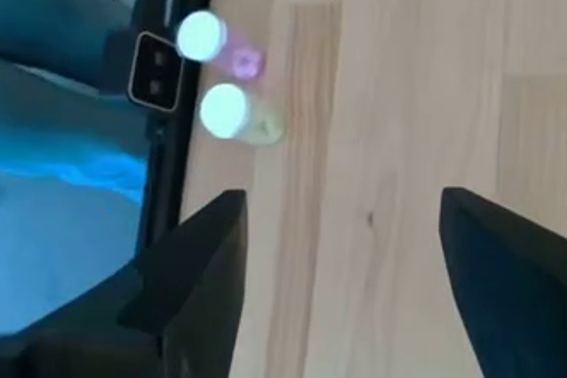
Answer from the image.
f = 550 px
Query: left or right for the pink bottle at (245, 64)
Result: left
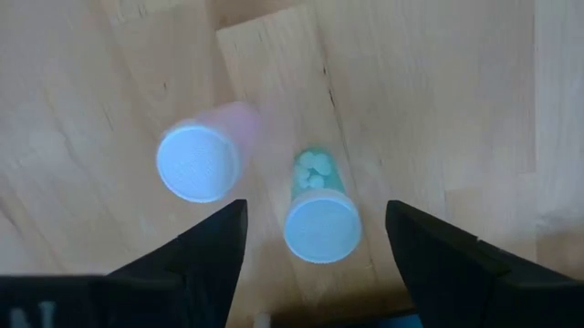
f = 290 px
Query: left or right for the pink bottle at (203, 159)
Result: left
